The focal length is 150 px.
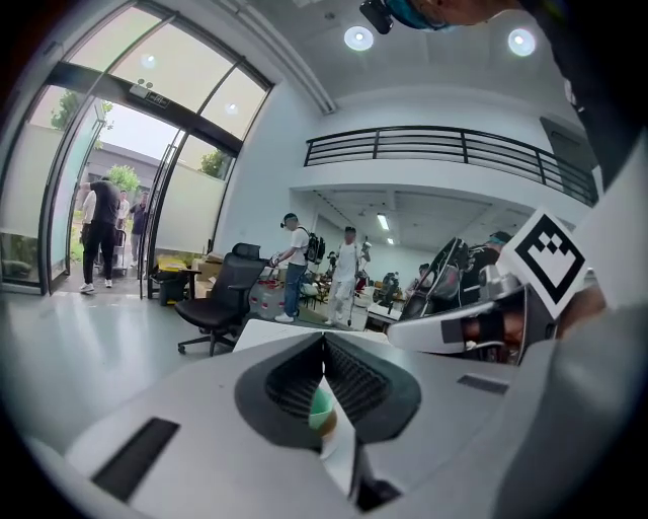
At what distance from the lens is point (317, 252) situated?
224.9cm

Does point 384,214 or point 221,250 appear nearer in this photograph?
point 221,250

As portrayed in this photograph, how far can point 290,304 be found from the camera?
7.357ft

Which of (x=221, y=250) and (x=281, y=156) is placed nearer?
(x=221, y=250)

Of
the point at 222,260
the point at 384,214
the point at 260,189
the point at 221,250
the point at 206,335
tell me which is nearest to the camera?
the point at 206,335

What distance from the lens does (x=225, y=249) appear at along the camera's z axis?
220.8cm

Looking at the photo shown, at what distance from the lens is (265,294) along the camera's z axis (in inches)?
84.91

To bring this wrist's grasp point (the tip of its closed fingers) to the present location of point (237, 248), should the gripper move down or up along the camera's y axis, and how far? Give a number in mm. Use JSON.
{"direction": "up", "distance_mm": 169}

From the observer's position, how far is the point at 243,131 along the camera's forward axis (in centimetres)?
211.3

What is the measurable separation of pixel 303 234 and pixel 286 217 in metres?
0.41

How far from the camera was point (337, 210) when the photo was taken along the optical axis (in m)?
4.72

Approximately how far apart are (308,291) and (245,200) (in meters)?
2.40

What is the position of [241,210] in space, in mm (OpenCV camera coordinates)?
(-1357, -810, 2305)

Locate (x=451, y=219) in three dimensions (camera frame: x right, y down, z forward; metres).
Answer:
(3.051, -0.943, 2.957)

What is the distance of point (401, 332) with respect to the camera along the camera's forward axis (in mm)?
140

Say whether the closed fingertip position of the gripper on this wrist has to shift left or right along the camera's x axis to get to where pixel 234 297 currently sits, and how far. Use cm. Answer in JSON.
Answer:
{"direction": "left", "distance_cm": 87.2}

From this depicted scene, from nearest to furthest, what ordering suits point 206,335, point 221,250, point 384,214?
point 206,335 < point 221,250 < point 384,214

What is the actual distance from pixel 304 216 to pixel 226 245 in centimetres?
198.4

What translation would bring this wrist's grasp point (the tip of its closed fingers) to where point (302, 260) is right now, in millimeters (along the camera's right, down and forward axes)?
(-322, -37, 2170)

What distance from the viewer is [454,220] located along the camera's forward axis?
294.1 cm

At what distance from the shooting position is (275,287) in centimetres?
225.8

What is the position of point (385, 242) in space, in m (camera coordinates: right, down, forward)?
(2.106, -0.548, 4.944)

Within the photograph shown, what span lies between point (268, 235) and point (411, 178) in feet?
8.67

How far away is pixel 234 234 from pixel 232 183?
2.748 ft

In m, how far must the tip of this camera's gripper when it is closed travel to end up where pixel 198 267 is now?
2.16

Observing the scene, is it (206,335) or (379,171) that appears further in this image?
(379,171)

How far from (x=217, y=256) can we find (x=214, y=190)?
1.19m
